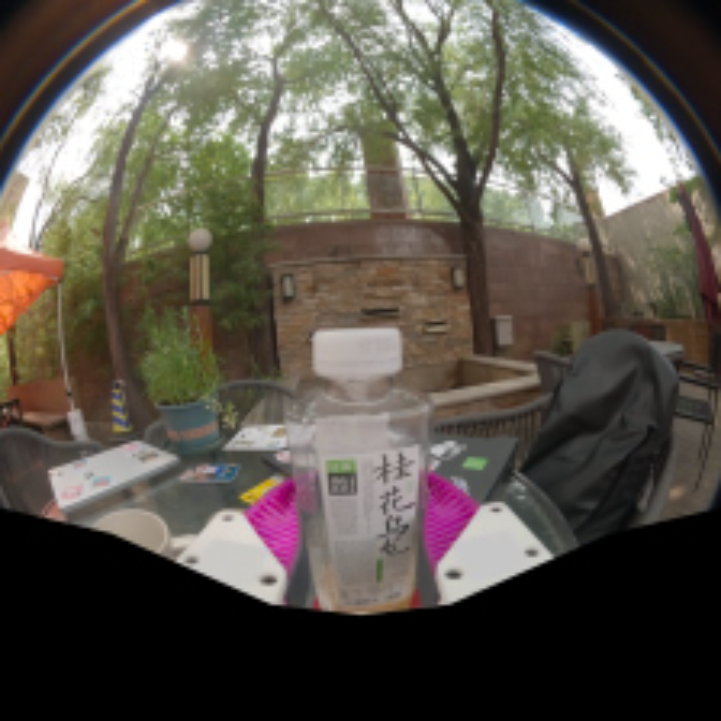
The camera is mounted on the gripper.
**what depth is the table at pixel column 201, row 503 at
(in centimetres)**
It's 31.9 cm away.

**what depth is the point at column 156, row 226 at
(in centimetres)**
It's 233.7 cm away.

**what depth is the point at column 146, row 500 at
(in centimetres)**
It's 29.3 cm away.

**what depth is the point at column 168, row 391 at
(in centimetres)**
It's 47.6 cm away.

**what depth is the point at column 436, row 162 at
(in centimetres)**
It's 309.5 cm away.

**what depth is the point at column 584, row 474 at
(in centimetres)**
It's 29.7 cm away.

